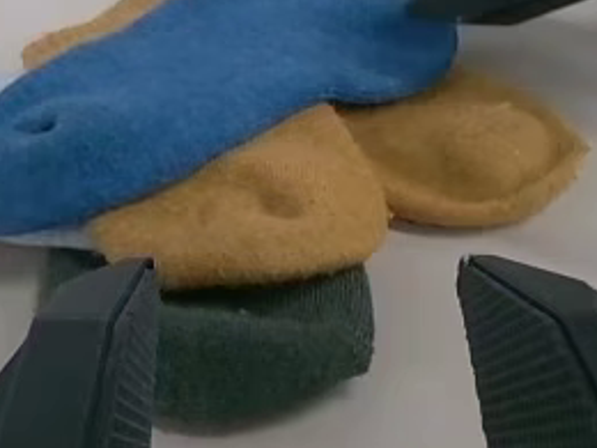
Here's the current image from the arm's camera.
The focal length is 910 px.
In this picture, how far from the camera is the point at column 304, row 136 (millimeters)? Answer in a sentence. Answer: The distance between the lens and the point at column 304, row 136 is 240 millimeters.
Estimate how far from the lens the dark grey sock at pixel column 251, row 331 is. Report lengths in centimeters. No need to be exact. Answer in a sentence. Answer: In this image, the depth of the dark grey sock at pixel column 251, row 331 is roughly 18 centimeters.
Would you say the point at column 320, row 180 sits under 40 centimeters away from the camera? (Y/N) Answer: Y.
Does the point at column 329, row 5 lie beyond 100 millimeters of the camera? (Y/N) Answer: Y.
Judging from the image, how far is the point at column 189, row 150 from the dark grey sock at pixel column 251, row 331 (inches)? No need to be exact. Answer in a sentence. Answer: The 3D distance between the point at column 189, row 150 and the dark grey sock at pixel column 251, row 331 comes to 2 inches.
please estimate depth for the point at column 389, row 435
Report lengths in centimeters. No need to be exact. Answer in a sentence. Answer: Looking through the camera, the point at column 389, row 435 is about 18 centimeters away.
